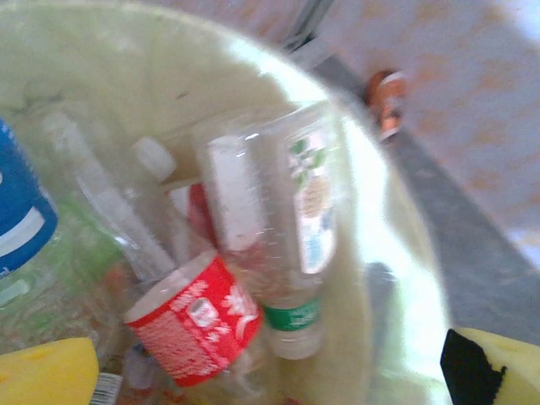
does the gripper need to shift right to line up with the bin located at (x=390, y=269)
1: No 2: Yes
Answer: 2
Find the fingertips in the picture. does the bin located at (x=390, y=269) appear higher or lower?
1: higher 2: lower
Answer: 1
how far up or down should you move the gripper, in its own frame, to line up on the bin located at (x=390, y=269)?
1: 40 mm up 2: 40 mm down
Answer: 2
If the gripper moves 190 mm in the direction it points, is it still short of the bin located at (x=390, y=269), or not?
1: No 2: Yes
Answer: 1
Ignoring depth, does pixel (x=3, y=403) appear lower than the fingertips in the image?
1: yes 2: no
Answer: 1
